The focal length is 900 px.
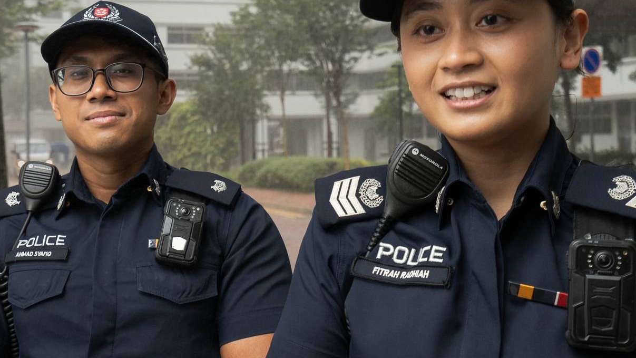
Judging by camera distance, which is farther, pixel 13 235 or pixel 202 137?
pixel 202 137

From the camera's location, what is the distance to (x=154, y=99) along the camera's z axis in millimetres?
2633

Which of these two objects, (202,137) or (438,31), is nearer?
(438,31)

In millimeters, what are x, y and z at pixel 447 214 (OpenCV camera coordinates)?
(239, 66, 1683)

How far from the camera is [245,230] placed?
8.28 feet

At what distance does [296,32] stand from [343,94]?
684 mm

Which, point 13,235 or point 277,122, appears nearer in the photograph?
point 13,235

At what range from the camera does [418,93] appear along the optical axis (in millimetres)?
1688

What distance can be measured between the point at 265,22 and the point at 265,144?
43.4 inches

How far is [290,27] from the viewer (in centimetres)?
807

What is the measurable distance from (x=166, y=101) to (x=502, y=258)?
58.3 inches

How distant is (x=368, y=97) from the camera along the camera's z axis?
805cm

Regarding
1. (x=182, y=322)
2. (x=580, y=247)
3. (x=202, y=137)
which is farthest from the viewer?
(x=202, y=137)

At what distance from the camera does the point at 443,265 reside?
159cm

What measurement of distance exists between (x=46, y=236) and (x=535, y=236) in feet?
4.71

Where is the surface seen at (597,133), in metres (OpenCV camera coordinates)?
(2.78, -0.45, 9.14)

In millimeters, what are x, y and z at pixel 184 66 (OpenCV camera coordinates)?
(-1141, -965, 7670)

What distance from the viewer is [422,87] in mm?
1674

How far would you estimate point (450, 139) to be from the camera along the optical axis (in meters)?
1.72

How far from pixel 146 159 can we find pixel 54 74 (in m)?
0.37

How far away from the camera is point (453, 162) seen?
1702mm

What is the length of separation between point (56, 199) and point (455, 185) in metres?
1.34

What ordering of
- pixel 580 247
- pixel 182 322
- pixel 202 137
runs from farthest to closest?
pixel 202 137 > pixel 182 322 > pixel 580 247
